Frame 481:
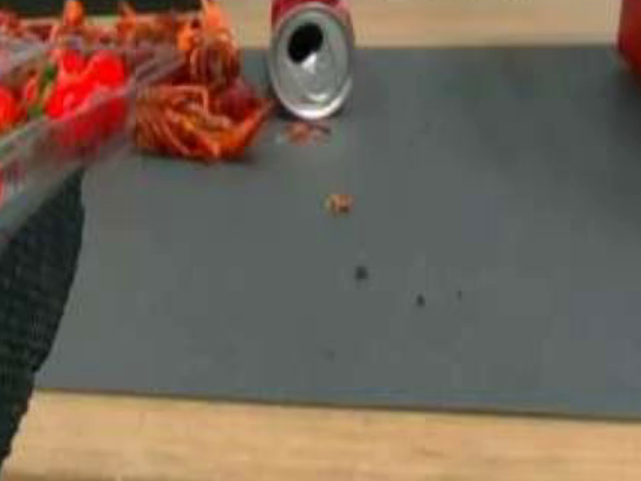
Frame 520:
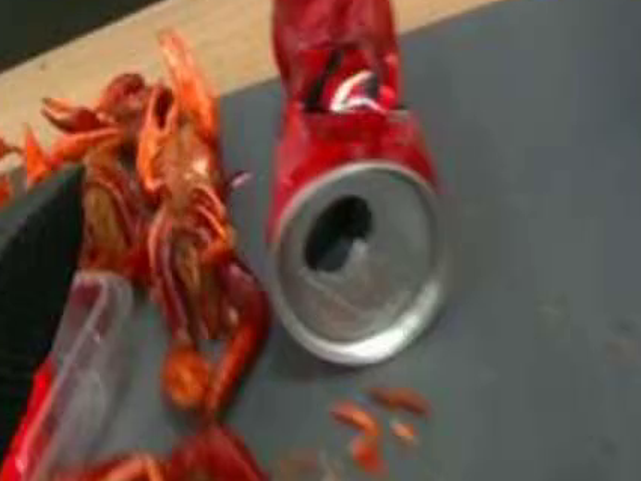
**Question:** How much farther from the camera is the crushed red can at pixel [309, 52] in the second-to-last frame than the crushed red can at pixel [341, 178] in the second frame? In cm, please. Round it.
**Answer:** 20 centimeters

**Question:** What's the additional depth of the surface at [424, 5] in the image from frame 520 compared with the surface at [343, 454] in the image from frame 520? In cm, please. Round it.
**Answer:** 23 centimeters

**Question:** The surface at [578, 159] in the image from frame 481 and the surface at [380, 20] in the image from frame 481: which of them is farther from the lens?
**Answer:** the surface at [380, 20] in the image from frame 481

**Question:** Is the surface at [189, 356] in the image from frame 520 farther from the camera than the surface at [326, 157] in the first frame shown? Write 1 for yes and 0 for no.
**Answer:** 0

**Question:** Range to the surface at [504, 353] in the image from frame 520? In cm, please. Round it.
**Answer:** 25 centimeters

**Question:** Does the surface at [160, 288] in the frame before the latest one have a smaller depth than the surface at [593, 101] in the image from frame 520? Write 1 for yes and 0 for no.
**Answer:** 1

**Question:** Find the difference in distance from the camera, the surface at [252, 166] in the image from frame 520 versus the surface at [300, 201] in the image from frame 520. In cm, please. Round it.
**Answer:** 14 centimeters

